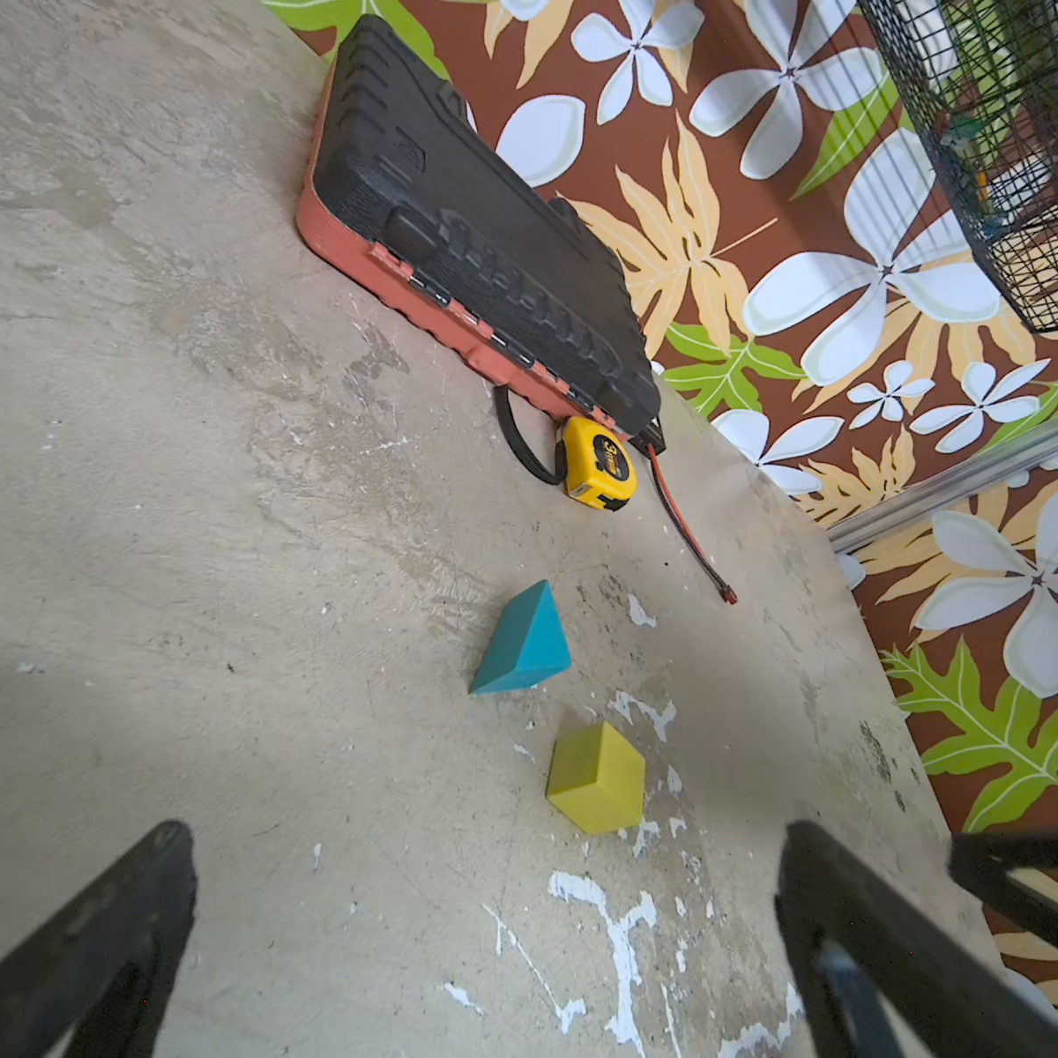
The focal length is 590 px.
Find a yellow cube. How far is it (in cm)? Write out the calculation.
Position in the image: (593, 791)
Edge pixels: (549, 775), (643, 782)
Size in the image = sqrt((643 - 549)**2 + (782 - 775)**2) = 94 px
True size ~ 4.1 cm
Depth = focal length * true size / size in the image = 590 * 4.1 / 94 = 25.7 cm
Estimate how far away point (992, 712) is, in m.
0.718
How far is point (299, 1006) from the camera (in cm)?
16.5
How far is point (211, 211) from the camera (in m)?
0.281
